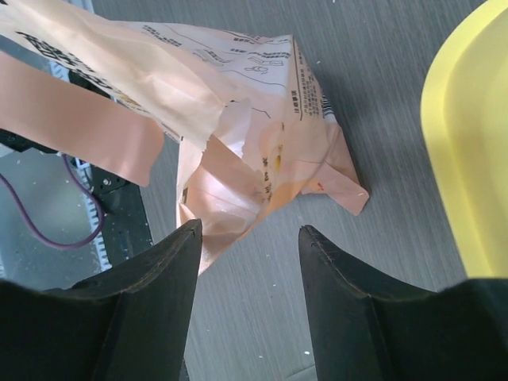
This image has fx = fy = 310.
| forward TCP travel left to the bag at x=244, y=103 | 1.7 inches |
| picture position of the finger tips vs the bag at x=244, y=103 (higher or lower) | lower |
